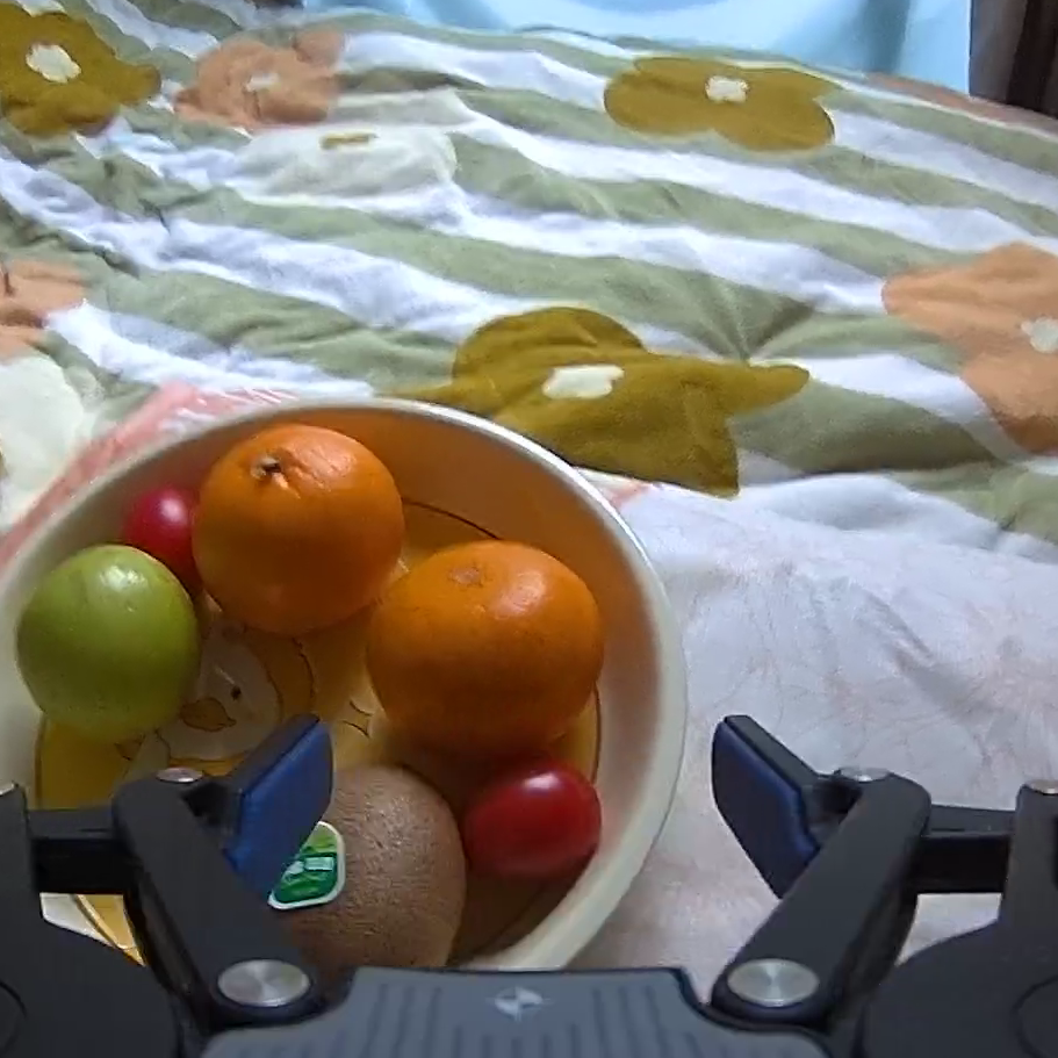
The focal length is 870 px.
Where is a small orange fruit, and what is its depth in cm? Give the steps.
Pixel: (301, 529)
Opposite edges: (289, 634), (312, 427)
Apparent size = sqrt((312 - 289)^2 + (634 - 427)^2) = 208 px
True size: about 5.8 cm
Depth = focal length * true size / apparent size = 870 * 5.8 / 208 = 24.3 cm
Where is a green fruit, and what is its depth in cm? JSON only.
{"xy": [107, 643], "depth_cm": 20.2}
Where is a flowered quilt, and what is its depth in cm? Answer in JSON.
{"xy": [875, 303], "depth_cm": 66.3}
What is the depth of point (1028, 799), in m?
0.08
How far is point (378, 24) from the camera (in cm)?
101.6
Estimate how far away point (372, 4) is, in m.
1.33
